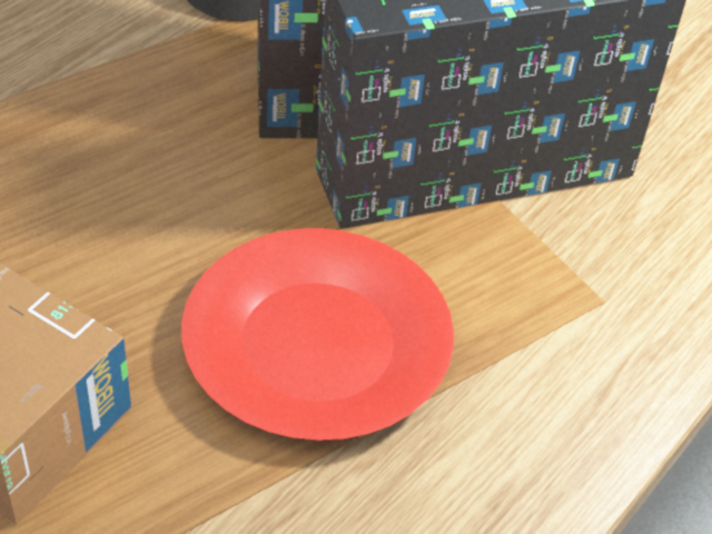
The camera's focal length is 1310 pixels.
Quick one: the surface at 183,78 or the surface at 418,43, which is farther out from the camera? Answer in JSON.
Answer:
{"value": "surface at 183,78"}
Find the distance between the plate at pixel 317,334 and the surface at 234,272. Use inches. Answer in JSON.
Answer:
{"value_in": 2.7}
Does the surface at 18,3 or the plate at pixel 317,334 sit farther from the camera? Answer in JSON.
Answer:
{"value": "surface at 18,3"}
